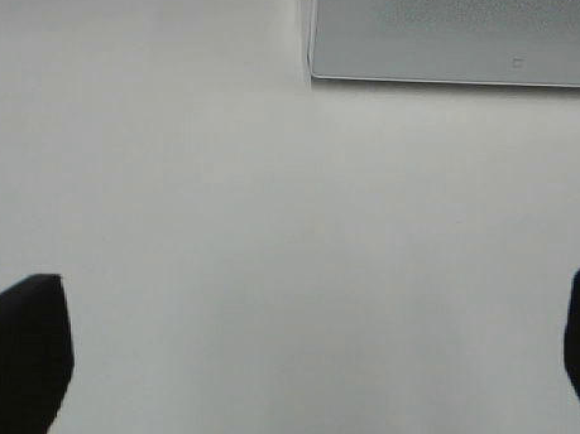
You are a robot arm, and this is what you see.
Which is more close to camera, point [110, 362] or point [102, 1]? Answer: Point [110, 362].
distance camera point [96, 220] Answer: Around 42.9 centimetres.
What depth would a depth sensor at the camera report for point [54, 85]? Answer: Around 50.7 centimetres.
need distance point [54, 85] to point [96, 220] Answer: Around 14.6 centimetres.
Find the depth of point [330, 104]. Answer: Around 49.5 centimetres.
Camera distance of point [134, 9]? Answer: Around 56.8 centimetres.
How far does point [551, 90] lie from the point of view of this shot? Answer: Around 50.7 centimetres.
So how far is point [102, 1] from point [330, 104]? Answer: Around 24.5 centimetres.
